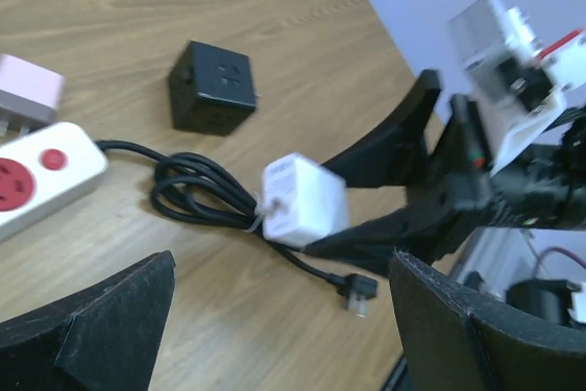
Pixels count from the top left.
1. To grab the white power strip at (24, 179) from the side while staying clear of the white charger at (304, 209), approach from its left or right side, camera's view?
left
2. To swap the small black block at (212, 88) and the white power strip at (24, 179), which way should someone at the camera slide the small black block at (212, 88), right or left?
left
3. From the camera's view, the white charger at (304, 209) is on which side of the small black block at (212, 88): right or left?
right
